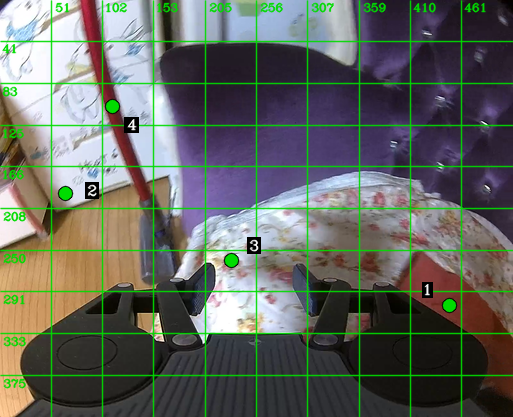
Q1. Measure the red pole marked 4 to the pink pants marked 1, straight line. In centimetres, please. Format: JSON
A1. {"result_cm": 57.6}

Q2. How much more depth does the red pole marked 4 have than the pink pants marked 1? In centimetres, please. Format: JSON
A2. {"result_cm": 17.8}

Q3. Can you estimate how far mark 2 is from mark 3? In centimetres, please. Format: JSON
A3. {"result_cm": 97.6}

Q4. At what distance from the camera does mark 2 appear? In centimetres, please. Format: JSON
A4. {"result_cm": 79.7}

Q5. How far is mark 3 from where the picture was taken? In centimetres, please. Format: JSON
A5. {"result_cm": 25.7}

